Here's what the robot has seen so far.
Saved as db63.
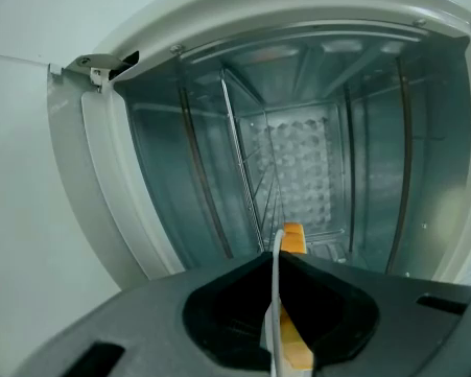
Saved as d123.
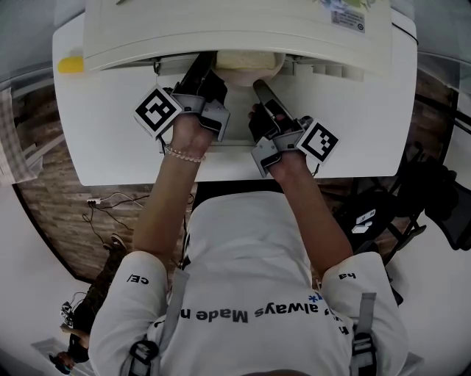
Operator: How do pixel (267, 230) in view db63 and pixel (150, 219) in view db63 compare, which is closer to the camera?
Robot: pixel (150, 219) in view db63
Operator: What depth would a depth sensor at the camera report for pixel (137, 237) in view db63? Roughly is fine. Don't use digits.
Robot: ten centimetres
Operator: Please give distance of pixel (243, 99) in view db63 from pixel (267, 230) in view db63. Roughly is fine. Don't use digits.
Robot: twenty-nine centimetres
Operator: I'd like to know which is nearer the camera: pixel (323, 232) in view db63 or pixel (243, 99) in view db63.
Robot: pixel (243, 99) in view db63
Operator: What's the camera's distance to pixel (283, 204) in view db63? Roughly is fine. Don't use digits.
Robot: thirty-four centimetres
